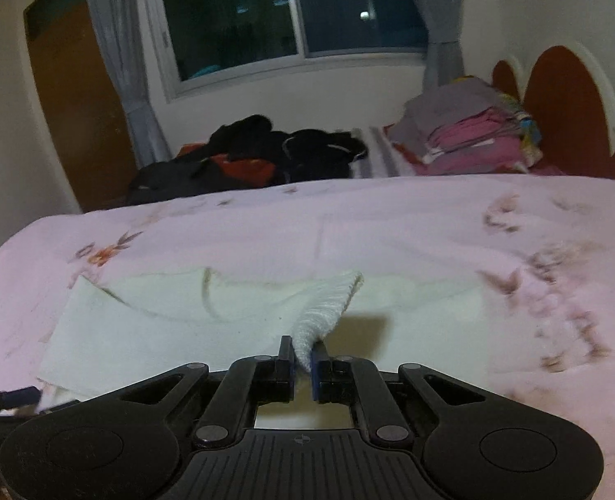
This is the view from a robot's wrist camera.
- the point at <468, 54> z distance from camera: 53.3 inches
- nearer of the point at <80, 475> and the point at <525, 295>: the point at <80, 475>
- 3D dist the point at <525, 295> to the point at <80, 475>: 12.9 inches
